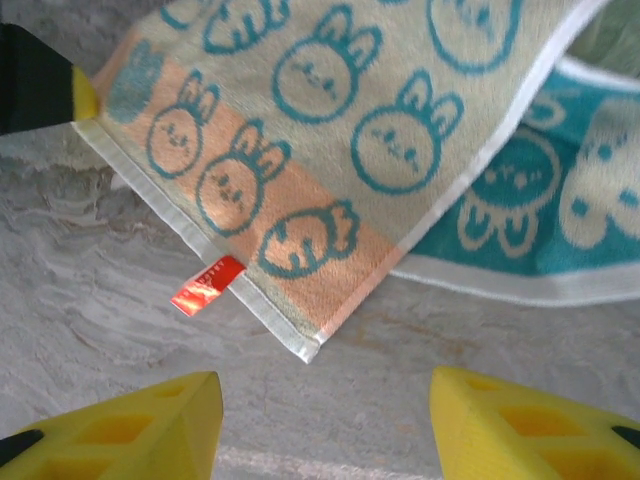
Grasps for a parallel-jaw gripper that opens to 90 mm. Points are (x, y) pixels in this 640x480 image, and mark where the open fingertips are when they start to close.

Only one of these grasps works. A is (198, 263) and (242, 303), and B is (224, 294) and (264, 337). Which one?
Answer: A

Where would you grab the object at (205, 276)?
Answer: [[192, 267], [240, 310]]

